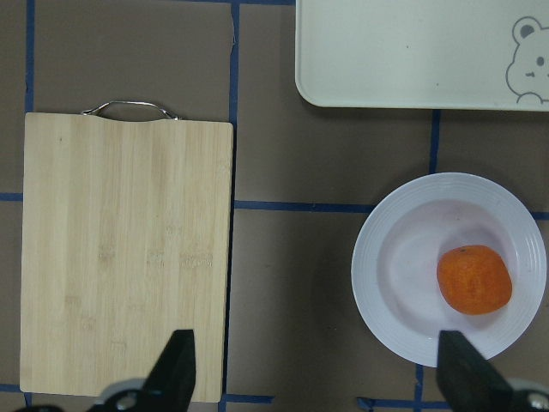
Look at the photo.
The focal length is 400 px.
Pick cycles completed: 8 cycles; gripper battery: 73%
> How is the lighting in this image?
Somewhat dim, with soft shadows.
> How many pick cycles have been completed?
8 pick cycles have been completed.
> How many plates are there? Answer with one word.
One
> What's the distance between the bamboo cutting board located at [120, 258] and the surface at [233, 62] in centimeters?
26.7 cm
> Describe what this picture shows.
A wooden cutting board, a white plate holding a round orange item, and part of a white tray with a bear drawing sit on a brown surface marked with blue lines, with dark gripper fingers at the bottom edge.
